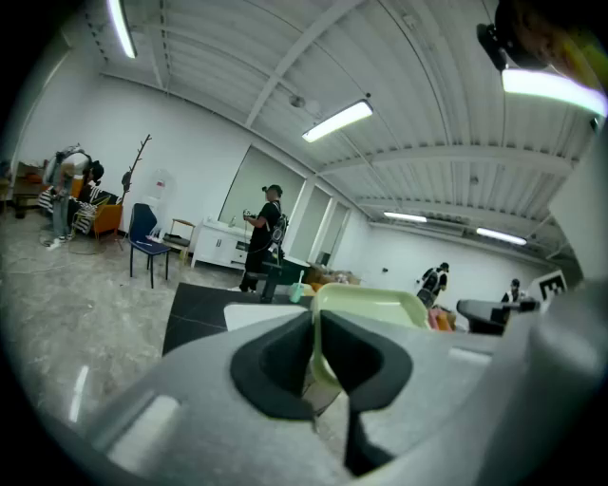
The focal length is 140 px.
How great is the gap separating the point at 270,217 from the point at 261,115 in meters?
1.954

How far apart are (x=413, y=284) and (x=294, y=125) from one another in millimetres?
5051

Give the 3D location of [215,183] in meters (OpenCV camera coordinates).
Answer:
(-1.793, -1.067, 2.299)

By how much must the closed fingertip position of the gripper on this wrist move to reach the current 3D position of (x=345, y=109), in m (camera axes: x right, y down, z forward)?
(0.363, -1.468, 1.097)

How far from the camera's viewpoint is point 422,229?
357.6 cm

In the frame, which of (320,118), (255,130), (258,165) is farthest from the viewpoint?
(258,165)

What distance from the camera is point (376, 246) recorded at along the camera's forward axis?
4.947 m

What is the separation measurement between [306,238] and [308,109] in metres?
2.937

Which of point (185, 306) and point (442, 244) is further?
point (442, 244)

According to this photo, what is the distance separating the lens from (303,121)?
1.939 metres

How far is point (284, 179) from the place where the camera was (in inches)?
125.69

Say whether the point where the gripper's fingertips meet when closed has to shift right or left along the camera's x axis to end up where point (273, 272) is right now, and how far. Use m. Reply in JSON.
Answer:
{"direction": "left", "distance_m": 0.185}

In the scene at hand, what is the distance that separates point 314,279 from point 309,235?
126.6 centimetres

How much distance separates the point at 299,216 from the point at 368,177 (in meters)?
1.860

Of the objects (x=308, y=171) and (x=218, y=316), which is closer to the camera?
(x=218, y=316)

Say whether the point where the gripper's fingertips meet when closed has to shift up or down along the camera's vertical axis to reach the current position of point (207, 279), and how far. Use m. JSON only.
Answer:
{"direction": "down", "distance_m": 0.534}

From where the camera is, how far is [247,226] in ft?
9.362

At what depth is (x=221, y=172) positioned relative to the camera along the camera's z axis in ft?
7.607

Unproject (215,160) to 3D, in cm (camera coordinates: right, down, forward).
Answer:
(-178.7, -149.0, 219.0)

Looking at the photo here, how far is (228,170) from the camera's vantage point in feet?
7.801

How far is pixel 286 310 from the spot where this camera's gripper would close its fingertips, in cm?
60.0

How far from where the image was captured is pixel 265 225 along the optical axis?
1.836 m

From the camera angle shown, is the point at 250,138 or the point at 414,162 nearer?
the point at 414,162

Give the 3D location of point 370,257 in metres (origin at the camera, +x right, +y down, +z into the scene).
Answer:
(2.165, 0.637, 5.019)

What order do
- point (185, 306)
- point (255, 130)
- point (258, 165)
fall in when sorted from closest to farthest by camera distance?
point (185, 306)
point (255, 130)
point (258, 165)

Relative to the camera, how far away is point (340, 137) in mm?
2075

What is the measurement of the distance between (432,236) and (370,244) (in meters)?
2.164
